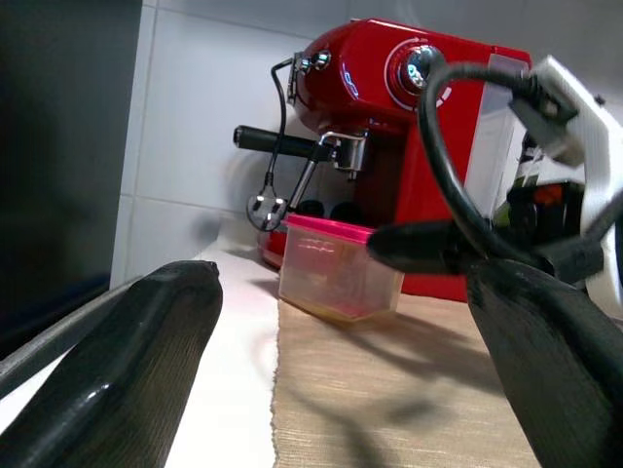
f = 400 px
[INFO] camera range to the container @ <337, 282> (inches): 11.9
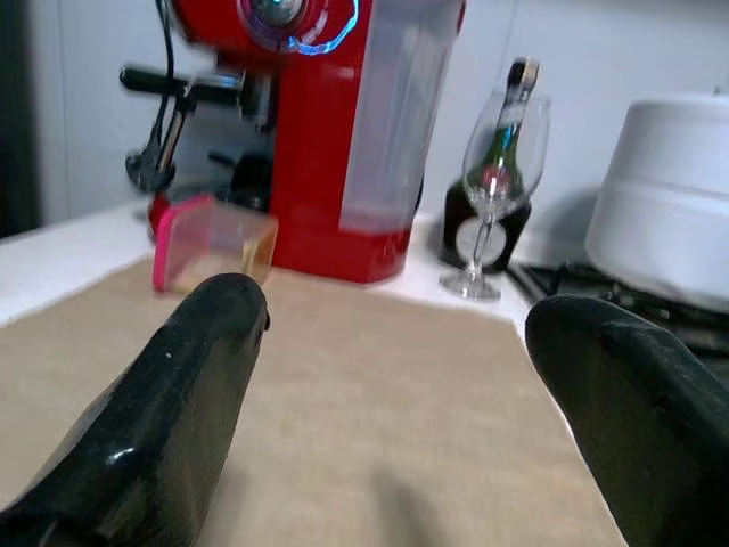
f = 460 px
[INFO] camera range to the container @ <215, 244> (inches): 13.2
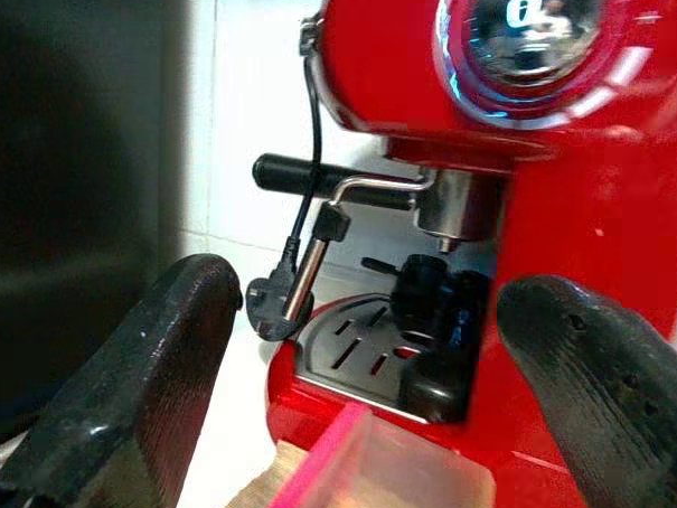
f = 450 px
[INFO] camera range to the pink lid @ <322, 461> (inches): 6.6
